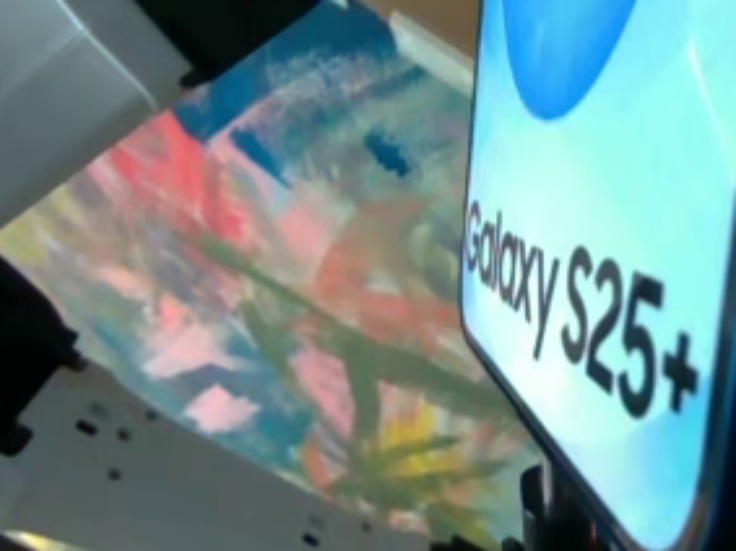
> How far is the surface at [219, 222] from the surface at [74, 383]? Answer in metres.
0.772
> camera to the surface at [339, 513] distance pls
Answer in metres.
0.397
> Please determine how far apart the surface at [269, 123] and the surface at [339, 513] are. Answer in metres.
0.683
> please estimate depth for the surface at [219, 222]
Answer in metres.
1.141
> depth of the surface at [269, 123] relative to the surface at [74, 383], how much more
Answer in metres.
0.631
> Checking: how far is the surface at [381, 71] from my camera right now? Answer in metres.
0.917
> From the camera, how far is the surface at [456, 219]? Answer in metres.
1.011
